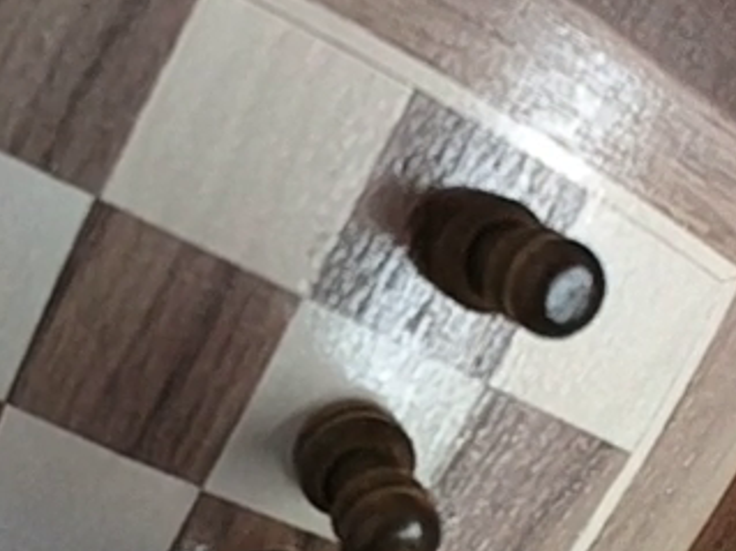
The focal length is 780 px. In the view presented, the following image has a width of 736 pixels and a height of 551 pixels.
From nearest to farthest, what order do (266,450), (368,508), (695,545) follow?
(368,508), (266,450), (695,545)

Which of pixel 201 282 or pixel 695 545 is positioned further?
pixel 695 545

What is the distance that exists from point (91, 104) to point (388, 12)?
39mm

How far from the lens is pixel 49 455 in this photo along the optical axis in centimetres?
9.7

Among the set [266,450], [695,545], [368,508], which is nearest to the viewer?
[368,508]

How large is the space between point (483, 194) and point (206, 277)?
0.122ft

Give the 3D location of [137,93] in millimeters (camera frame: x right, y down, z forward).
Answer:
(-28, -22, 90)

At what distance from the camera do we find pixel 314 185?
0.10 meters

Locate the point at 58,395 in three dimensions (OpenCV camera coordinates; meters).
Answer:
(-0.040, 0.016, 0.095)

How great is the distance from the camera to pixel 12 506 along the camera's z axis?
9.7 cm

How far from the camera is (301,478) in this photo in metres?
0.10

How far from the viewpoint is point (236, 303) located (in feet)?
0.32

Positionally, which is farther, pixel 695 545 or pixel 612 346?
pixel 695 545

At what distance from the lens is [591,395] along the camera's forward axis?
0.374 ft

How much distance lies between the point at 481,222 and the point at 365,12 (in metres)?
0.03

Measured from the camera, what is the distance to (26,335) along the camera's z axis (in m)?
0.09

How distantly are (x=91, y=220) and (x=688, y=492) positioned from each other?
10.5 centimetres

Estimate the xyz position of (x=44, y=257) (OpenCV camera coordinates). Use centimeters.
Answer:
(-4.0, -0.2, 9.1)

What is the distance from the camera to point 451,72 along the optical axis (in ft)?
0.32

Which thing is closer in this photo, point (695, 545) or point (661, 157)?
point (661, 157)

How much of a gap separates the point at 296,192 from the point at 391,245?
0.01 metres

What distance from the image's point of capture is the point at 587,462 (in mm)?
116
